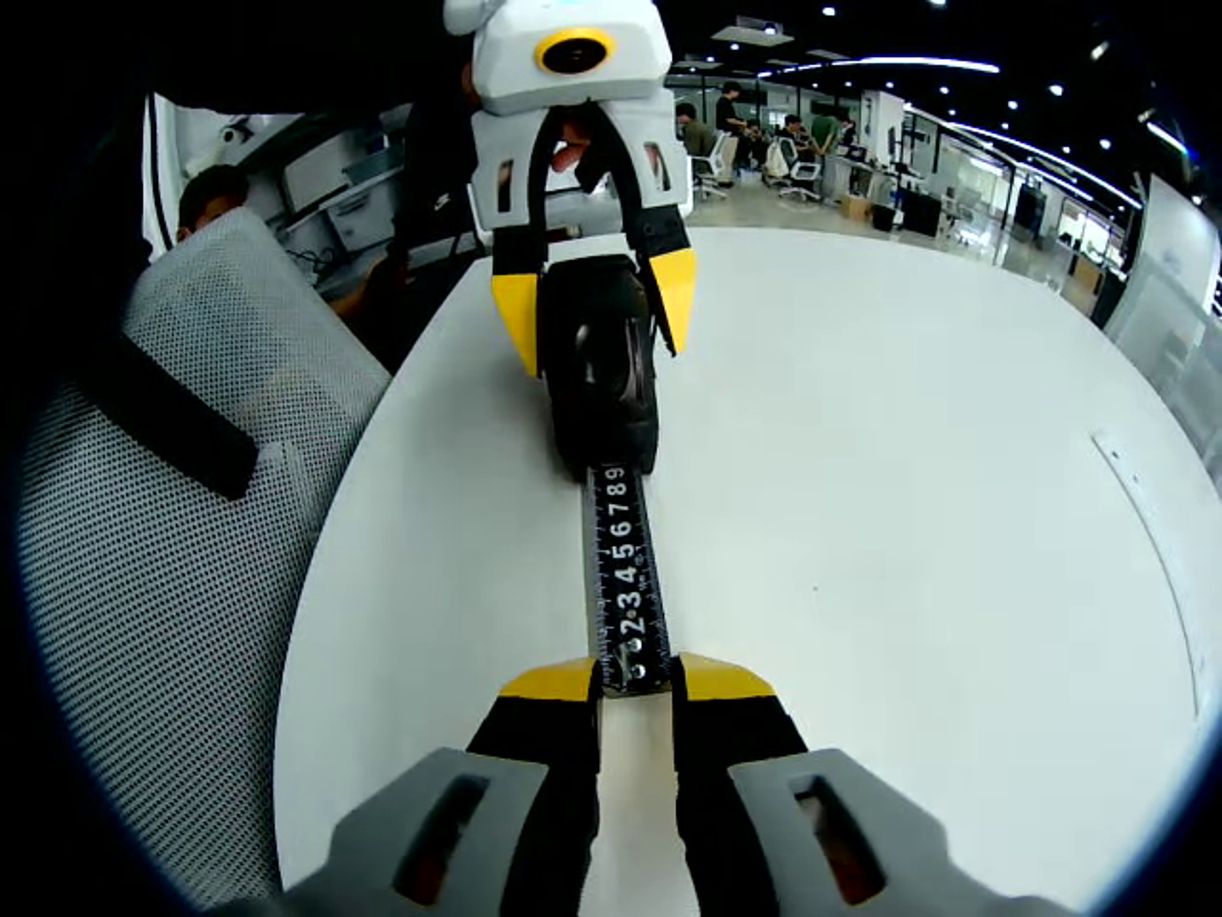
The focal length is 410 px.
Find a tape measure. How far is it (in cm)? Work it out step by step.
Position in the image: (625, 591)
Opposite edges: (590, 584), (657, 575)
Span in pixels = √((657 - 590)² + (584 - 575)²) = 68 px
Actual span ≈ 2.4 cm
Depth = focal length · actual span / span in pixels = 410 · 2.4 / 68 = 14.5 cm
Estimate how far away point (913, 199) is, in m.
2.857
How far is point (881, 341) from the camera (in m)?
0.260
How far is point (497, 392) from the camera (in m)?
0.244
